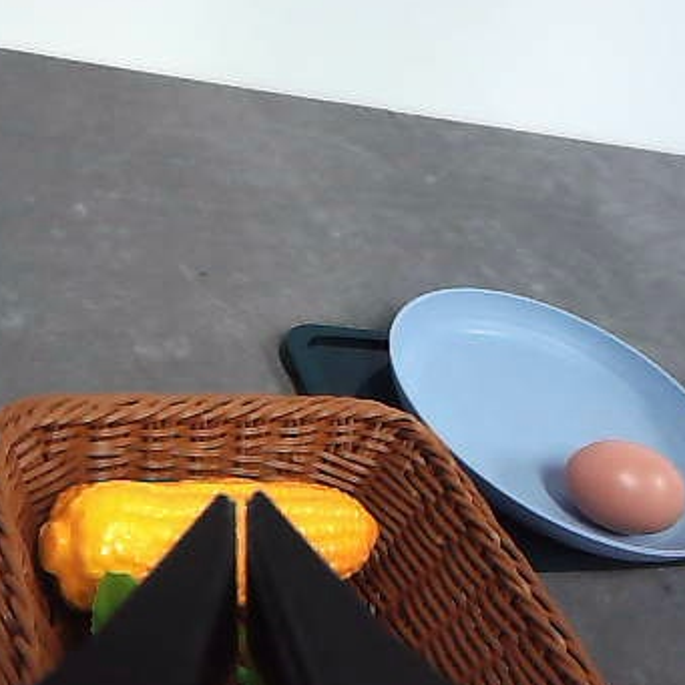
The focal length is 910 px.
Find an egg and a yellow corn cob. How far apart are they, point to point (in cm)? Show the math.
Egg: pixel (621, 483), depth ≈ 44.1 cm
Yellow corn cob: pixel (109, 527), depth ≈ 30.3 cm
Difference in the image plane ≈ 22.5 cm
Depth difference = 44.1 - 30.3 = 13.8 cm
Total distance = sqrt(difference in the image plane^2 + depth difference^2) = sqrt(22.5^2 + 13.8^2) = 26.4 cm
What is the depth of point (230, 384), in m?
0.48
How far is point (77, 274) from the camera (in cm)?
52.0
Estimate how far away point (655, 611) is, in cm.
43.9
